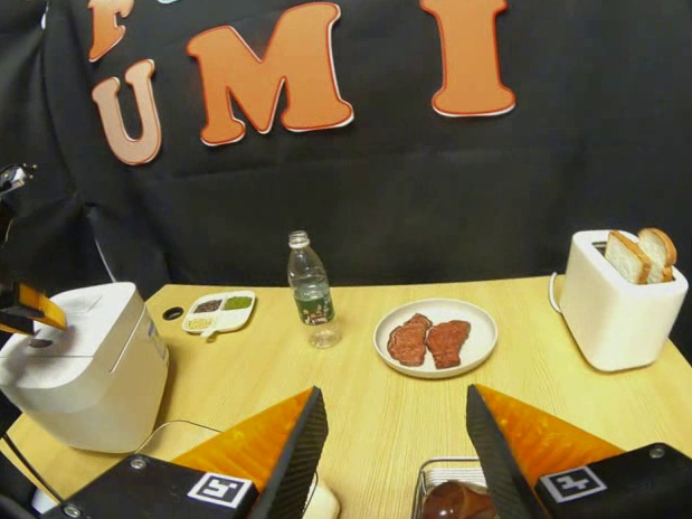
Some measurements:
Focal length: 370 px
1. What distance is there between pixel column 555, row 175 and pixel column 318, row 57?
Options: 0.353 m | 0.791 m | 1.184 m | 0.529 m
0.529 m
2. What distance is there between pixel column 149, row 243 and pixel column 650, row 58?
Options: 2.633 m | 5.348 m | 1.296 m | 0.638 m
1.296 m
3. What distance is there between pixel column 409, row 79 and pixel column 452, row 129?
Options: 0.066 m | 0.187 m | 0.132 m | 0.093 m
0.132 m
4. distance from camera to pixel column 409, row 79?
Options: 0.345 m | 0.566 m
0.566 m
